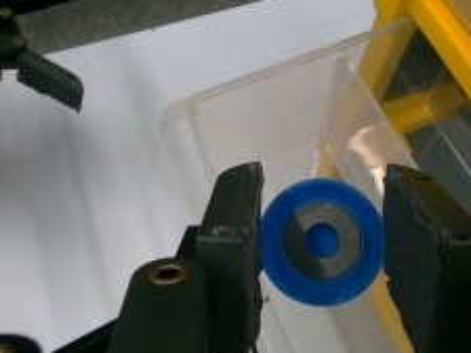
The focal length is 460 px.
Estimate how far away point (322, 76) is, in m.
0.198
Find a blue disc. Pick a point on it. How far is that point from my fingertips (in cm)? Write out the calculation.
Where the fingertips would meet: at (313, 192), depth ~ 11.2 cm
Blue disc: at (322, 219), depth ~ 8.8 cm
Ahead = object depth - fingertip depth = 8.8 - 11.2 = -2.4 cm
Right of the fingertips ~ 0.0 cm
Down from the fingertips ~ 0.4 cm
Straight-line distance = sqrt(ahead**2 + right**2 + down**2) = sqrt((-2.4)**2 + 0.0**2 + 0.4**2) = 2.4 cm
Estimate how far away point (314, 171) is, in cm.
24.5
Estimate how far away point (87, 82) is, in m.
0.405
